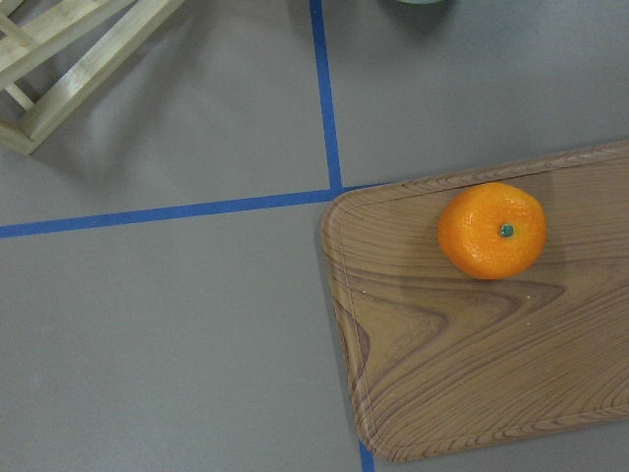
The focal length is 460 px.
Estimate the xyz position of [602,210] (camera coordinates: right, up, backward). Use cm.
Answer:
(23.2, 2.2, -36.8)

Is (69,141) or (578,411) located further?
(69,141)

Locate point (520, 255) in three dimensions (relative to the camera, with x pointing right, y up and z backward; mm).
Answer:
(142, -11, -316)

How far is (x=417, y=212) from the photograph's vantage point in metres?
0.370

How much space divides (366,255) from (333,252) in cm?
2.6

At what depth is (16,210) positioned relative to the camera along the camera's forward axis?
38.6cm

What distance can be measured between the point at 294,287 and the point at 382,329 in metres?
0.079

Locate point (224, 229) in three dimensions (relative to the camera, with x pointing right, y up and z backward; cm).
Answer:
(-7.6, 0.8, -38.3)

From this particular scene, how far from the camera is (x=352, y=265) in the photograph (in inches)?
14.47

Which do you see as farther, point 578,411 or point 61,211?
point 61,211

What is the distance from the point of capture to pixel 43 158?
388 millimetres

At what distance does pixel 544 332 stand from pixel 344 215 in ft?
0.604

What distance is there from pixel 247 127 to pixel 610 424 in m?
0.385

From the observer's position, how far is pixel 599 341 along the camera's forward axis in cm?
36.1

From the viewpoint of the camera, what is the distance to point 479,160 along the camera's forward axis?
38.3 centimetres

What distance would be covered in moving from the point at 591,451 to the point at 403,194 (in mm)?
257

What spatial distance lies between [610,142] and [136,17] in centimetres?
40.7

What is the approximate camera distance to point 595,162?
37.0 centimetres

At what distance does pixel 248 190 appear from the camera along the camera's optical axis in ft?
1.261

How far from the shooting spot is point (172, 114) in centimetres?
38.9
